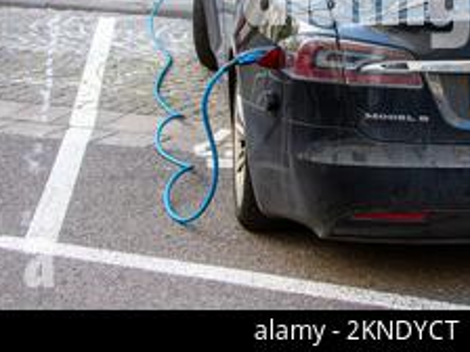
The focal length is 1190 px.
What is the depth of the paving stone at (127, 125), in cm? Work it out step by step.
Edge pixels: (96, 122), (156, 125)
Actual span ≈ 34.3 cm
Span in pixels = √((156 - 96)² + (125 - 122)²) = 60 px
Depth = focal length · actual span / span in pixels = 1190 · 34.3 / 60 = 680.3 cm
